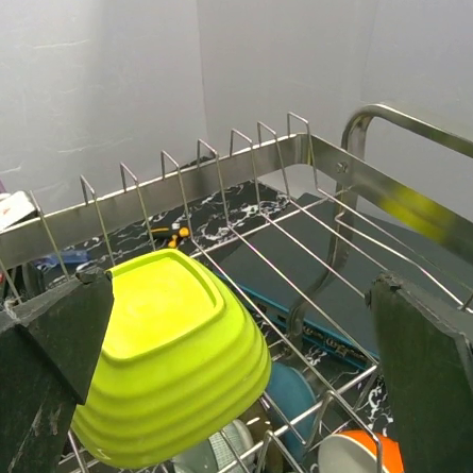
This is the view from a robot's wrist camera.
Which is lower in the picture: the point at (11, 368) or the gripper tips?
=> the point at (11, 368)
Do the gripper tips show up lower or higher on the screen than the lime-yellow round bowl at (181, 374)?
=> higher
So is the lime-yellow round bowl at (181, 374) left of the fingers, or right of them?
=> left
